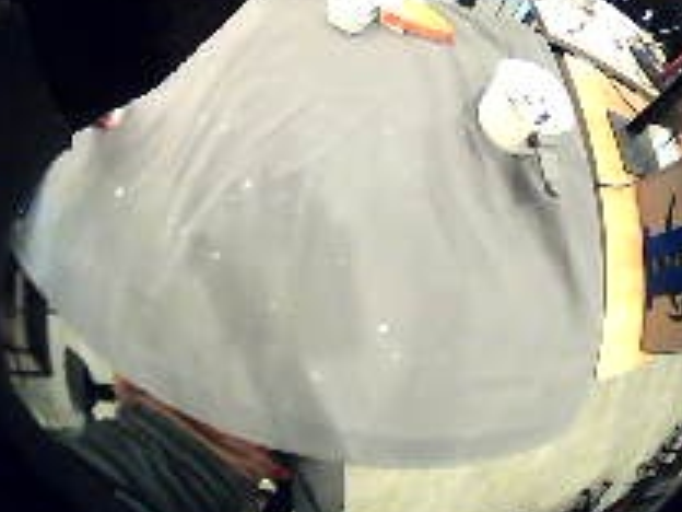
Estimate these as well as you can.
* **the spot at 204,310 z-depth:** 26.3 centimetres
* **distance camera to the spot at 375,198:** 26.9 centimetres
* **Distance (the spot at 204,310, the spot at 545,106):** 47.3 centimetres
